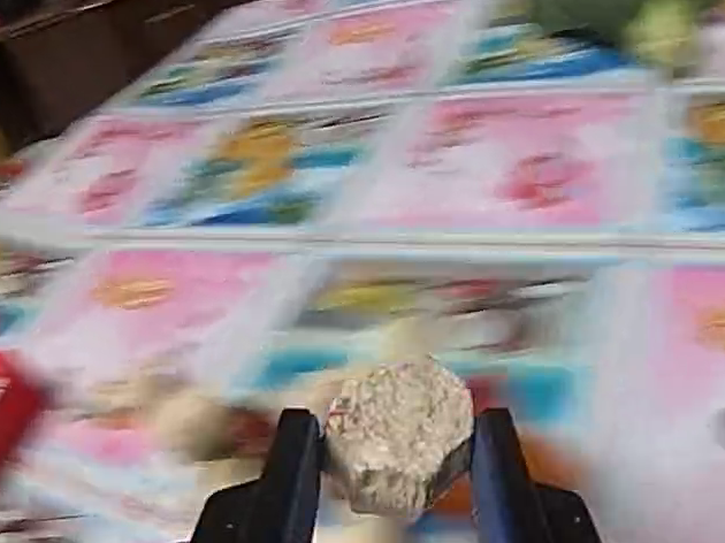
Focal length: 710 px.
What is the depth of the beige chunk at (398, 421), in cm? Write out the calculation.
True size: about 2.6 cm
Edge pixels: (398, 364), (398, 517)
Size in pixels = 517 - 364 = 153 px
Distance from the camera = focal length * true size / size in pixels = 710 * 2.6 / 153 = 12.1 cm
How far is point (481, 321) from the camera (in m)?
0.25
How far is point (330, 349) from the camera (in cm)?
26.4
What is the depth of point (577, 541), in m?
0.08
